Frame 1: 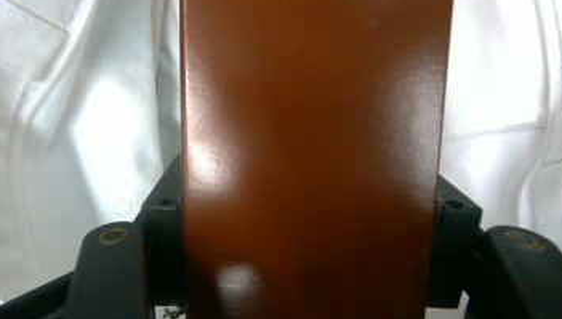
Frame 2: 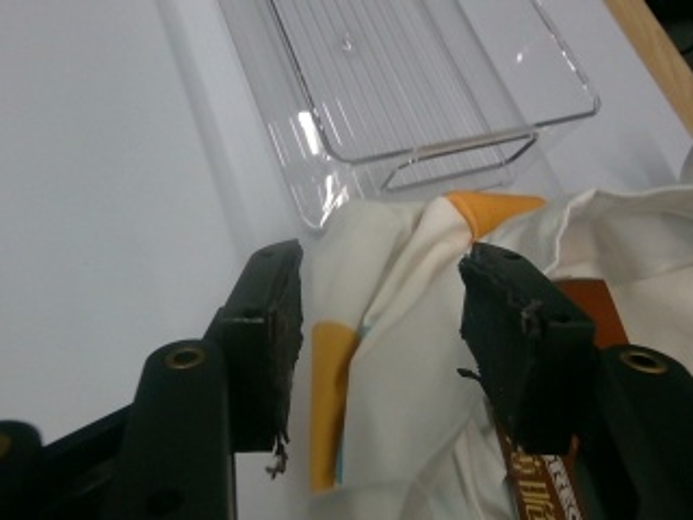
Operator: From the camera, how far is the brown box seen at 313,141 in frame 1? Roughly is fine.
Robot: 7 centimetres
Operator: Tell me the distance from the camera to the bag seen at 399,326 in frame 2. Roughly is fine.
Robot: 19 centimetres
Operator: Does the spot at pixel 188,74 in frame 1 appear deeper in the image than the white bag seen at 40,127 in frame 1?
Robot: no
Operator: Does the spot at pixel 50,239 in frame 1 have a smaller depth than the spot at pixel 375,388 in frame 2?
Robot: yes
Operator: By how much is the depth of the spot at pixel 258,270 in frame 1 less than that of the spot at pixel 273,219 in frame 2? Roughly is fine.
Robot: 19 centimetres
